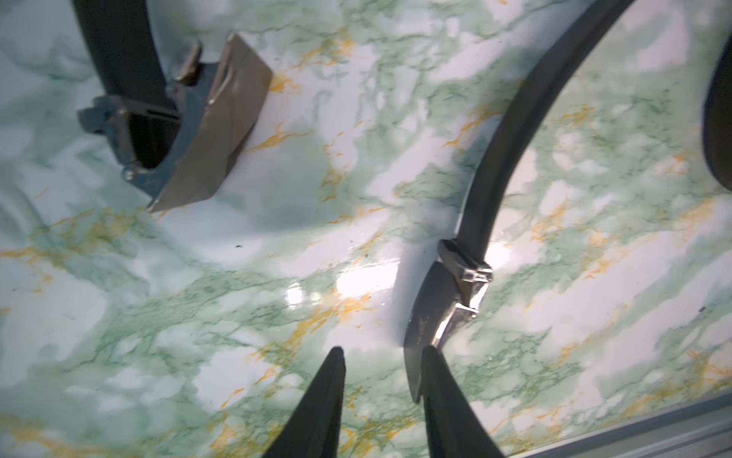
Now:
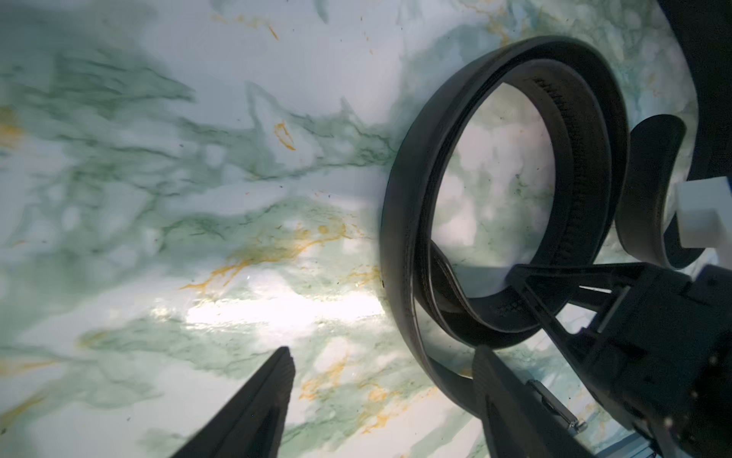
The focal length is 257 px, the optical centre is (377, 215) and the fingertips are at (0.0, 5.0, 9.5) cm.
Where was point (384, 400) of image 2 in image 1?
[604, 245]
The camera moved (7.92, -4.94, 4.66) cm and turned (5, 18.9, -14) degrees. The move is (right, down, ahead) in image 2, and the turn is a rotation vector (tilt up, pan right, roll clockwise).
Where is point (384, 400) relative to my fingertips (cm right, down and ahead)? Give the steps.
Same point in image 1: (604, 245)
Lens distortion: small, but non-square pixels can throw off triangulation
Depth by eye ~ 17.5 cm
Right of the camera ~ 0.4 cm
Down from the camera ~ 11.9 cm
From the fingertips = (right, down, depth) - fingertips = (0.4, 11.9, 17.5) - (0.0, 5.0, 9.5) = (0.4, 6.9, 8.0) cm
Between the fingers? no
